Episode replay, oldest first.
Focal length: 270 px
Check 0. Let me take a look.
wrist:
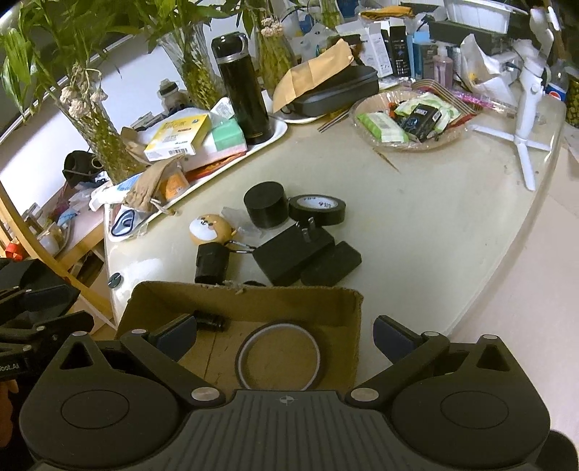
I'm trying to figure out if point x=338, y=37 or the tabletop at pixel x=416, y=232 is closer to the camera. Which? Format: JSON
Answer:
{"value": "tabletop at pixel x=416, y=232"}
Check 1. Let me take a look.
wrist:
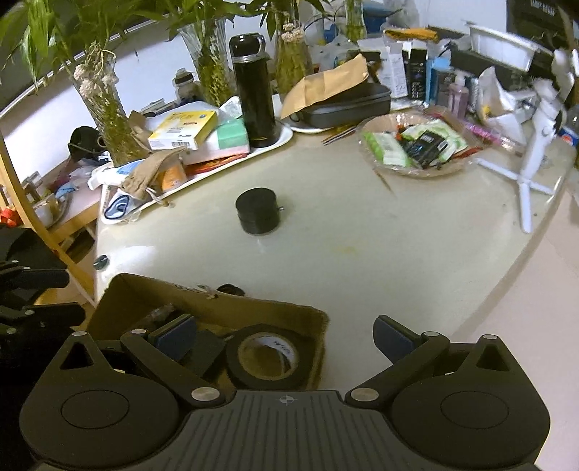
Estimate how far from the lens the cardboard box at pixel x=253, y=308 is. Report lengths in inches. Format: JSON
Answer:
{"value_in": 9.2}
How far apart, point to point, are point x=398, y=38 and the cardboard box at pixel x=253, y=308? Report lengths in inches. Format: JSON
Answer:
{"value_in": 35.9}
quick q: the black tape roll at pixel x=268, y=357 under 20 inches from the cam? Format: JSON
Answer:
{"value": true}
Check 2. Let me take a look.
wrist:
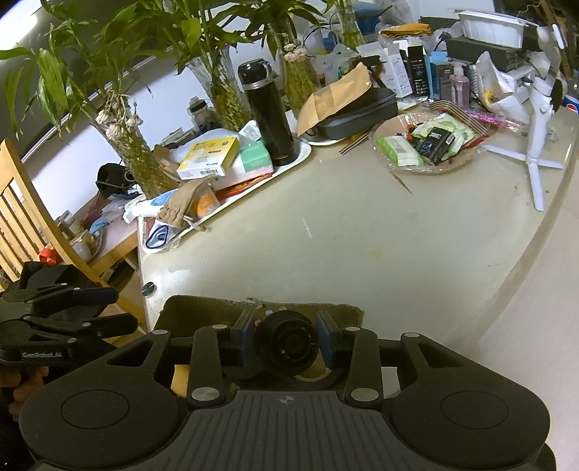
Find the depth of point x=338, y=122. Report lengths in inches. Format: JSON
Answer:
{"value_in": 20.3}
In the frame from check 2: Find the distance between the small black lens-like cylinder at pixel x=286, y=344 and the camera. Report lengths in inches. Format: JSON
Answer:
{"value_in": 4.9}
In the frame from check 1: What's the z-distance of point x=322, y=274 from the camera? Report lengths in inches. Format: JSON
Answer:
{"value_in": 12.6}
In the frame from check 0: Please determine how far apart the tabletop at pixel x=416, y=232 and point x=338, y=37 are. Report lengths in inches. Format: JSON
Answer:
{"value_in": 23.4}
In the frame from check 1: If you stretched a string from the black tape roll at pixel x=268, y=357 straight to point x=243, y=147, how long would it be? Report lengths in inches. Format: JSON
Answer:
{"value_in": 15.6}
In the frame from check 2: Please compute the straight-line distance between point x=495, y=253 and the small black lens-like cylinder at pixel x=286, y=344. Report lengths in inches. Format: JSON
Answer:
{"value_in": 13.2}
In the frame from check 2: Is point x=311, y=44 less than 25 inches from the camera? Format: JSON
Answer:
{"value": false}
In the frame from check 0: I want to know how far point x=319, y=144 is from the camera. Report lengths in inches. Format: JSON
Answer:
{"value_in": 19.1}
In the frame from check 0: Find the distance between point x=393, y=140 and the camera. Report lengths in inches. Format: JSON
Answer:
{"value_in": 16.1}
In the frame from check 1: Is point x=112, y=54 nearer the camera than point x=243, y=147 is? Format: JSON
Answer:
{"value": true}
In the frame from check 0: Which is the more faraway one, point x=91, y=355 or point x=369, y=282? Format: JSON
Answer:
{"value": "point x=369, y=282"}
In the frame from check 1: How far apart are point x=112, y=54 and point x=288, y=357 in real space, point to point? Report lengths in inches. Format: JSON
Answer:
{"value_in": 17.7}
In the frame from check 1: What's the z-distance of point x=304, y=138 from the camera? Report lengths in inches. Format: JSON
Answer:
{"value_in": 21.3}
